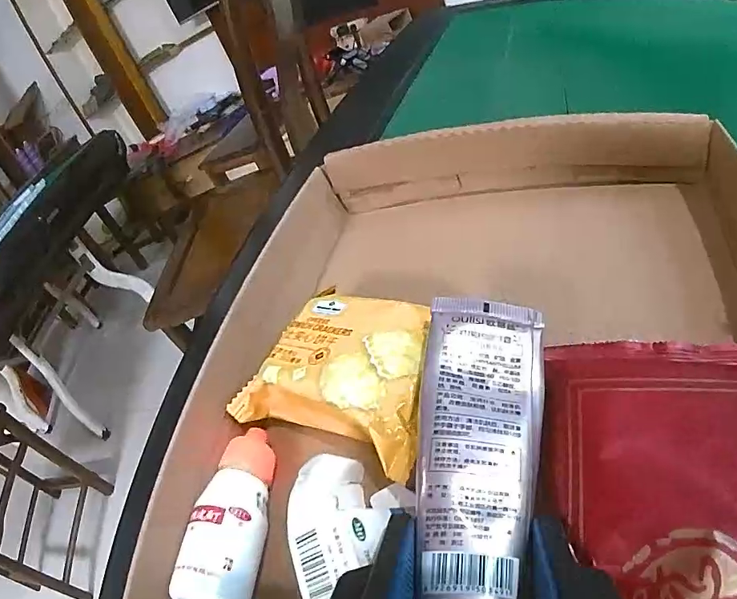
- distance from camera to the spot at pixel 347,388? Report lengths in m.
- approx. 0.153 m
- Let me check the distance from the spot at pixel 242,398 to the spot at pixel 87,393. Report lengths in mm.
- approx. 2026 mm
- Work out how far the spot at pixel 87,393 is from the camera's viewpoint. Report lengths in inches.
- approx. 71.6 in
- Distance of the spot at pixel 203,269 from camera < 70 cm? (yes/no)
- no
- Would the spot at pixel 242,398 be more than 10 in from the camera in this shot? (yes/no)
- no
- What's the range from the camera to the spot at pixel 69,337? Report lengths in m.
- approx. 2.281 m
